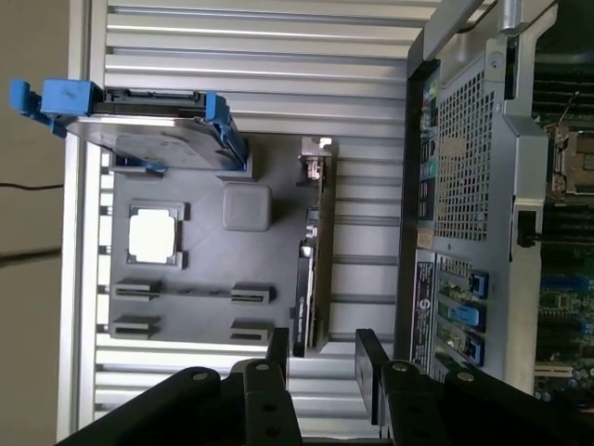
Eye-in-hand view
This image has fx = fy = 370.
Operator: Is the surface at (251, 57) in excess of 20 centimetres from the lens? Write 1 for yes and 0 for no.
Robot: 1
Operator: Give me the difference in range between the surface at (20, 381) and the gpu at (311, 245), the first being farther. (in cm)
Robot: by 89.9 centimetres
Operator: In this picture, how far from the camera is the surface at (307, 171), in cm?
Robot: The surface at (307, 171) sits about 31.5 centimetres away.
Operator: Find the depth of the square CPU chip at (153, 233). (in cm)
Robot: Approximately 34.2 centimetres.
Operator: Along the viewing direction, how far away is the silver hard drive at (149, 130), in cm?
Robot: Looks like 22.4 centimetres.
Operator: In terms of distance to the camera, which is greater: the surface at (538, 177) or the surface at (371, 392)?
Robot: The surface at (538, 177) is the more distant one.
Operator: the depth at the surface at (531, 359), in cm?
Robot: Its depth is about 19.6 centimetres.
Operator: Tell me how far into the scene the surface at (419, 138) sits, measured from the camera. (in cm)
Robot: It's about 34.1 centimetres away.
